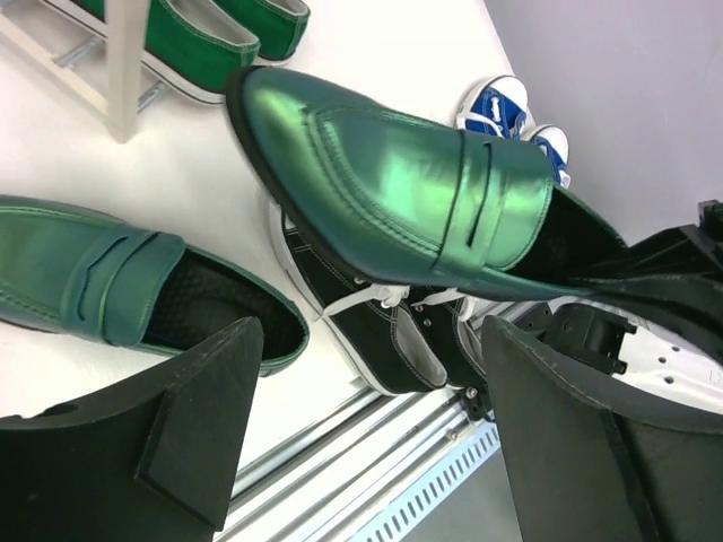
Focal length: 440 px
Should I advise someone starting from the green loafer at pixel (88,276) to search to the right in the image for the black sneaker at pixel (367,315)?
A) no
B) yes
B
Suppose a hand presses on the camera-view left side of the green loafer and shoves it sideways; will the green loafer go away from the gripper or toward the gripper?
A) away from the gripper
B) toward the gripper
B
